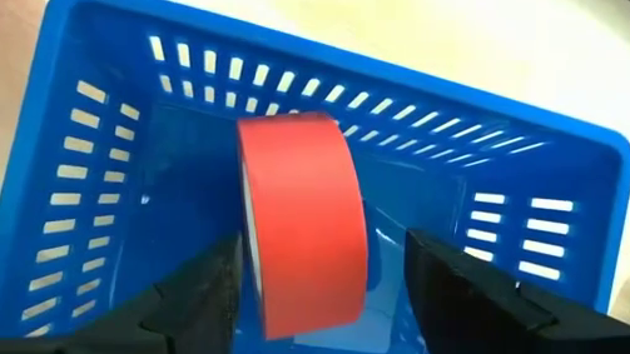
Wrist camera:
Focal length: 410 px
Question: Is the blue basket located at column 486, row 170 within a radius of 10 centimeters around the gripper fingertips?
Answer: Yes.

